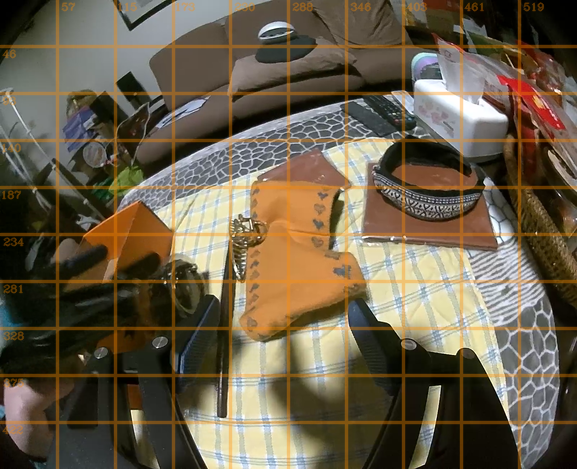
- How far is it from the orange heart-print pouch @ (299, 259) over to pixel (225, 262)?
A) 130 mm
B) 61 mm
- A
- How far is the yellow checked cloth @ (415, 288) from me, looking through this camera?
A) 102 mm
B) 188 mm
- B
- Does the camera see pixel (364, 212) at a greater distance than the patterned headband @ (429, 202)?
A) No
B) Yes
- B
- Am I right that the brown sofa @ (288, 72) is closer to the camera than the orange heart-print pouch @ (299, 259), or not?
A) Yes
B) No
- B
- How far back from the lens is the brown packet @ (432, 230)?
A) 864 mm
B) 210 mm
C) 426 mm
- B
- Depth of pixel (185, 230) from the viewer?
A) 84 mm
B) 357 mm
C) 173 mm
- B
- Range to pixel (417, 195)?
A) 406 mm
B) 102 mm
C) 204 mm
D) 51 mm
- C
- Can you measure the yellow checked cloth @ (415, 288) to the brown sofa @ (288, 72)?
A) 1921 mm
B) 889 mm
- B
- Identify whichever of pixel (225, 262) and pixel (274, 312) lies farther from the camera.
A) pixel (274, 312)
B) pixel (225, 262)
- B
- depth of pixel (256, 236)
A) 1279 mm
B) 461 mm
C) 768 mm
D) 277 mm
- D
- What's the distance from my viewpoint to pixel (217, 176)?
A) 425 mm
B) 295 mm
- A
